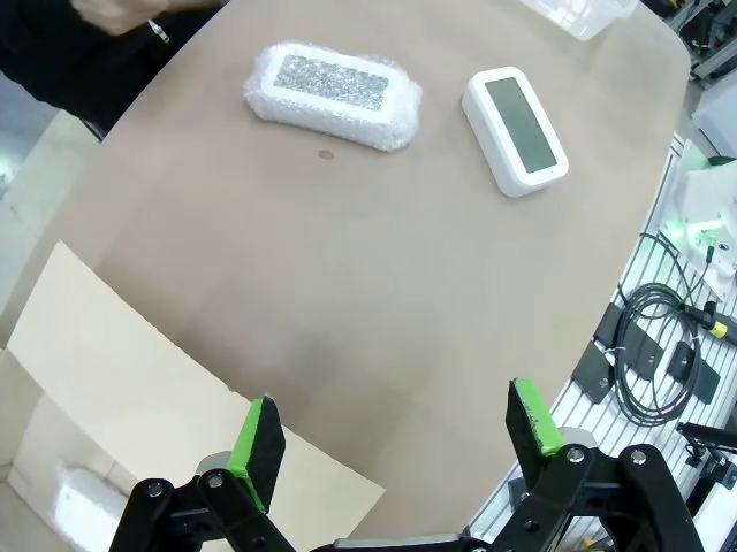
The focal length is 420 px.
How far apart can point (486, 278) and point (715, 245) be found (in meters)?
0.525

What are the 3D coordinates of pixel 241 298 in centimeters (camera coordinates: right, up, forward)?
(-12.6, -1.8, 40.2)

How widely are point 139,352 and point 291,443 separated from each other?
0.447 ft

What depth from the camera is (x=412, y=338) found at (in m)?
0.411

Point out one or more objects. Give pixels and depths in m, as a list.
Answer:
- bare white clock (515,129): 0.392 m
- bubble-wrapped clock (335,93): 0.377 m
- table (461,288): 0.420 m

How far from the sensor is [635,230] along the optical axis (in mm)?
443

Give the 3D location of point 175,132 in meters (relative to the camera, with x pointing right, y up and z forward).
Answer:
(-0.215, 0.166, 0.413)

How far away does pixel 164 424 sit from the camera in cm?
28.3

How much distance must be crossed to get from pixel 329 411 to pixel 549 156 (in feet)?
1.127

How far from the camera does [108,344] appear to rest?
284 millimetres

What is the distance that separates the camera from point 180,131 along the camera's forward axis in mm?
413

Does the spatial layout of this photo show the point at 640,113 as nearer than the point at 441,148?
No

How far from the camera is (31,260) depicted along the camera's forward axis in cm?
38.6

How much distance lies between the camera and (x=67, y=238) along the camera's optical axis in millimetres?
392

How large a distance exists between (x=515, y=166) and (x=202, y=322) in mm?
351

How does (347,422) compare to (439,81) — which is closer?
(347,422)

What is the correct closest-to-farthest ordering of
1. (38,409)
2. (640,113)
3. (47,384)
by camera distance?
(47,384) < (38,409) < (640,113)

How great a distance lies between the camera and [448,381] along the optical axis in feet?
1.346
